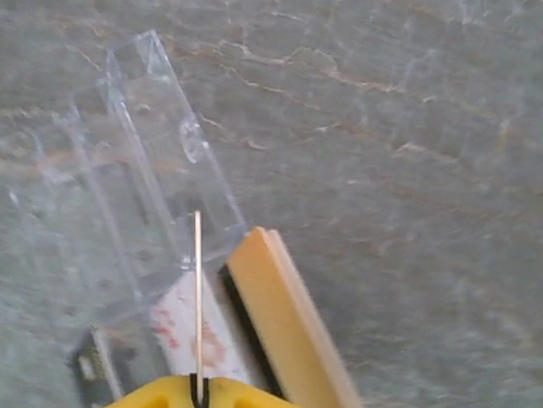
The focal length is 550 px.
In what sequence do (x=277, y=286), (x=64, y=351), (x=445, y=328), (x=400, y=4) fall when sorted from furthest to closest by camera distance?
(x=400, y=4)
(x=445, y=328)
(x=64, y=351)
(x=277, y=286)

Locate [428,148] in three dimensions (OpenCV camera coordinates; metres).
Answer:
(0.094, -0.034, 0.346)

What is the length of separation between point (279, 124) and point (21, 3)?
0.198 meters

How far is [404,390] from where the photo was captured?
0.294 metres

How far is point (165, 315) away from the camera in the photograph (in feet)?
0.765

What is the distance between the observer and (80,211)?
0.311 meters

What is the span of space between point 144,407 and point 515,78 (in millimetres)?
357

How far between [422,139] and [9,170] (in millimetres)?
252

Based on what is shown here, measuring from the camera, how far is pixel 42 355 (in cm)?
28.1

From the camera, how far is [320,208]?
326mm

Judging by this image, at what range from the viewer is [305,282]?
0.309 m

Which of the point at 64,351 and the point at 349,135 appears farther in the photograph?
the point at 349,135

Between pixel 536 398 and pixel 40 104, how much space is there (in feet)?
1.075

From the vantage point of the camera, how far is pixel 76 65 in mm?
346

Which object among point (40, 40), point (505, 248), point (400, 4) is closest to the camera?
point (505, 248)

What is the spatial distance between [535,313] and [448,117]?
0.124 meters

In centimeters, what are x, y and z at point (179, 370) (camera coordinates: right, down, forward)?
(-4.0, 7.1, 23.2)

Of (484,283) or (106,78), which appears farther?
(106,78)

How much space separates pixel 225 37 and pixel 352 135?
106 mm

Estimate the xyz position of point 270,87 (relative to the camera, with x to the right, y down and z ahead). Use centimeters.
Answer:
(-0.1, -7.4, 35.2)

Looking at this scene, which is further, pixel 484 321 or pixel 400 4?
pixel 400 4

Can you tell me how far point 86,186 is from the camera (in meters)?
0.317

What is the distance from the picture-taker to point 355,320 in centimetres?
30.5
